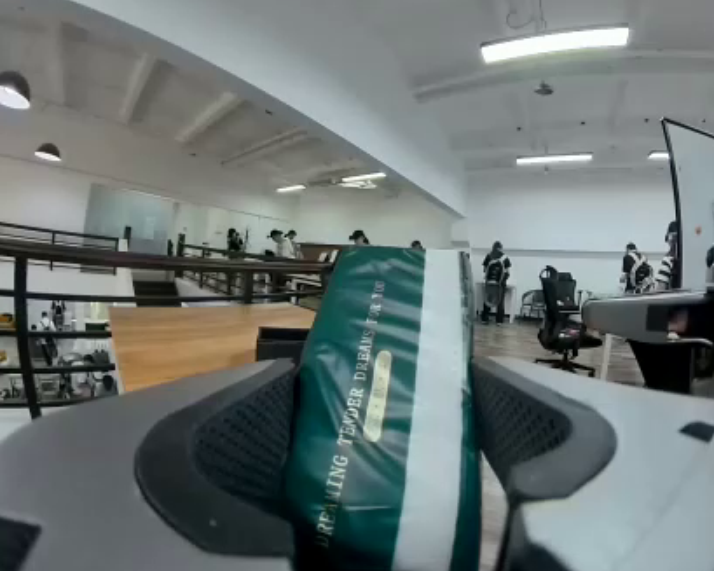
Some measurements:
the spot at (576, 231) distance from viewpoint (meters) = 4.2
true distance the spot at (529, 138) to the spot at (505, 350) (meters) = 3.8
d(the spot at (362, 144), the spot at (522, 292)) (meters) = 4.6
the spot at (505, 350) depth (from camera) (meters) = 3.3
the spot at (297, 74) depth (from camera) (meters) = 1.7
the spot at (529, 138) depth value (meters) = 3.7
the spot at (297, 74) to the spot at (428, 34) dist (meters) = 1.8
